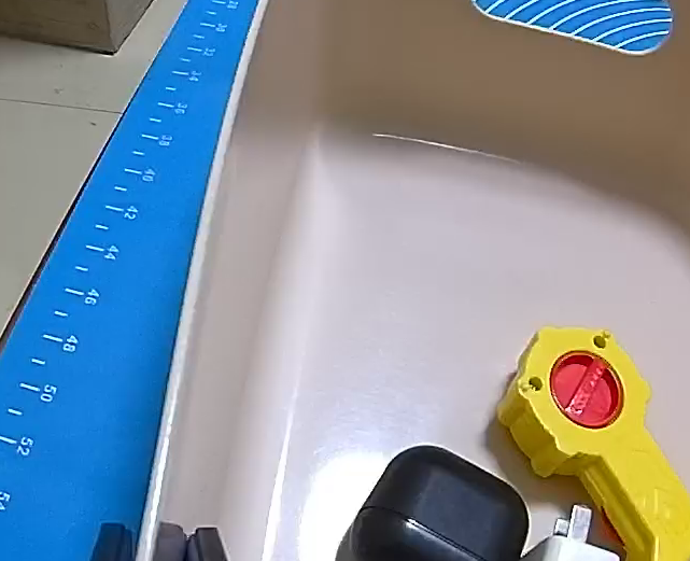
From where this photo was taken, how far away is point (683, 384)?
1: 28cm 2: 13cm
1
What's the range from the camera to point (48, 132)?
1: 55cm 2: 90cm 3: 34cm
2
Distance from point (353, 426) to point (352, 154)?
1: 1cm 2: 3cm 3: 6cm 4: 11cm
4
